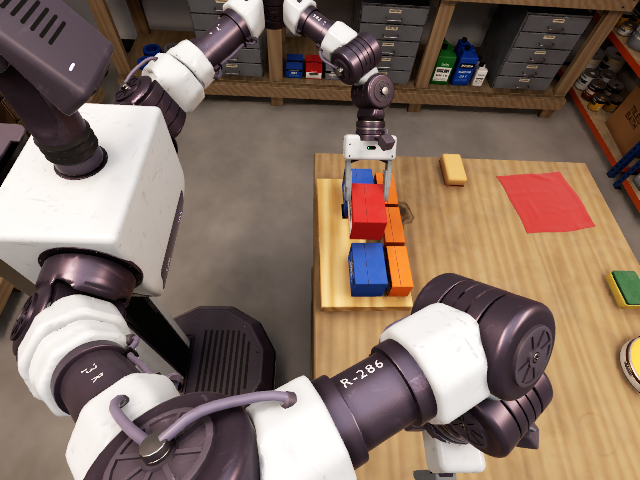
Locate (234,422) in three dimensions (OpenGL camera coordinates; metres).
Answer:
(-0.048, -0.102, -0.208)

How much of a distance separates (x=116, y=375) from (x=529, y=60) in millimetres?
2897

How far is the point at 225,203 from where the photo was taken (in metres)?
2.174

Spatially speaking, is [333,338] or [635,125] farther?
[635,125]

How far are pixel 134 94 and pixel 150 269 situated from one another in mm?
311

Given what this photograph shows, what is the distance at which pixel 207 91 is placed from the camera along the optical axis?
2515 mm

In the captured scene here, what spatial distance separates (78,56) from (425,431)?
54.1 centimetres

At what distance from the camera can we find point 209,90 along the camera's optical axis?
2.509 metres

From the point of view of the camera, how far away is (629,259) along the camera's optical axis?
3.387 feet

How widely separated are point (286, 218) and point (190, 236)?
1.762 ft

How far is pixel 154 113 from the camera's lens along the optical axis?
581mm

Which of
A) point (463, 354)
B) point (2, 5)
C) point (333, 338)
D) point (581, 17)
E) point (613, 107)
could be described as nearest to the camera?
point (463, 354)

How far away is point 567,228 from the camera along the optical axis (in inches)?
42.38

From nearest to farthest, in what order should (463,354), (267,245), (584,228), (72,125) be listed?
1. (463,354)
2. (72,125)
3. (584,228)
4. (267,245)

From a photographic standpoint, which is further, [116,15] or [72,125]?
[116,15]

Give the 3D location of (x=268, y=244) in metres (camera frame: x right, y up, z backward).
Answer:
(-0.282, -0.025, -2.041)

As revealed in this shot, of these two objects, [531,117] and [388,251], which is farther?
[531,117]

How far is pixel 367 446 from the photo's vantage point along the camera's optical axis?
0.229m

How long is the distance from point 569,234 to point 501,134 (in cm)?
183.2

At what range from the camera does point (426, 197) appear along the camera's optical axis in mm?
1110

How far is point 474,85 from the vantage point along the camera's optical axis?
2585 millimetres

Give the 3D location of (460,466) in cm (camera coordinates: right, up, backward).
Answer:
(13.8, -22.3, -36.7)

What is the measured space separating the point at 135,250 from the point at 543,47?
2.756 m
